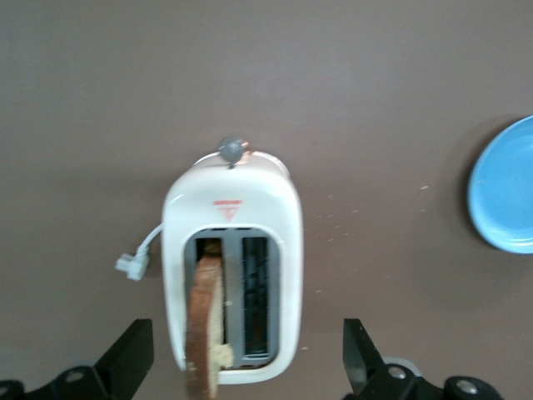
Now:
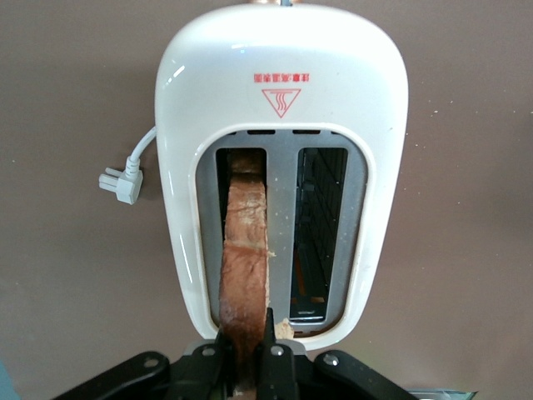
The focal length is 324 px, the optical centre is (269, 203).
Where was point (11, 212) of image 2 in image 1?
[45, 288]
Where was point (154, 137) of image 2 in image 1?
[160, 231]
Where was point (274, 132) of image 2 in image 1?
[226, 229]
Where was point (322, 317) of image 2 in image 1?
[267, 353]
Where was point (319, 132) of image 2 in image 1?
[250, 228]
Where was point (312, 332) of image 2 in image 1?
[260, 365]
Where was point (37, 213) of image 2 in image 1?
[65, 289]
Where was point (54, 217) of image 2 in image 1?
[77, 292]
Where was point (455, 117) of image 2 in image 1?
[371, 216]
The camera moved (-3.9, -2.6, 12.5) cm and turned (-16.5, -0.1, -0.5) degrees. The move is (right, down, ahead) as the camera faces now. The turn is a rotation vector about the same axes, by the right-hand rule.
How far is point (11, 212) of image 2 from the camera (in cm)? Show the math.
Match in image 1: (45, 288)
Lens distortion: small
With the camera's turn undone = (45, 288) rotated by (16.5, 0.1, 0.5) degrees = (53, 191)
Parallax in x = 53 - 11 = 42 px
Pixels from centre = 53 - 269 = -216 px
Depth = (focal length * move right - pixels from centre * move ahead) / parallax = (324 * (-3.9) - (-216) * 12.5) / 42 = (-1263.6 - (-2700)) / 42 = 1436.4 / 42 = 34.2 cm
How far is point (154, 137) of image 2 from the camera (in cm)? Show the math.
Match in image 1: (160, 231)
Lens distortion: small
With the camera's turn undone = (160, 231) rotated by (16.5, 0.1, 0.5) degrees = (159, 136)
Parallax in x = 159 - 154 = 5 px, too small to triangulate
Depth ≈ 31.3 cm
